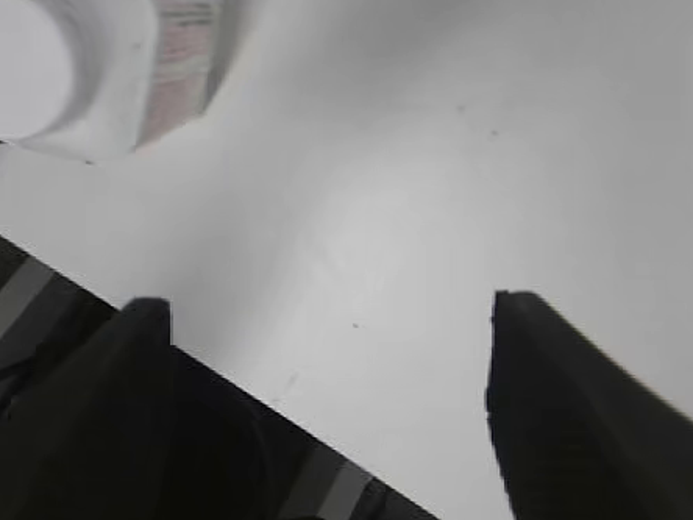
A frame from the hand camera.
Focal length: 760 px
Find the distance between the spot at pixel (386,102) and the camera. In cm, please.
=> 29.6 centimeters
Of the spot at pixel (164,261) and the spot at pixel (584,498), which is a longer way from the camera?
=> the spot at pixel (164,261)
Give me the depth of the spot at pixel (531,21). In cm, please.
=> 27.9 centimeters
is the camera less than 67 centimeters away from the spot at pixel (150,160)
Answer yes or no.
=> yes
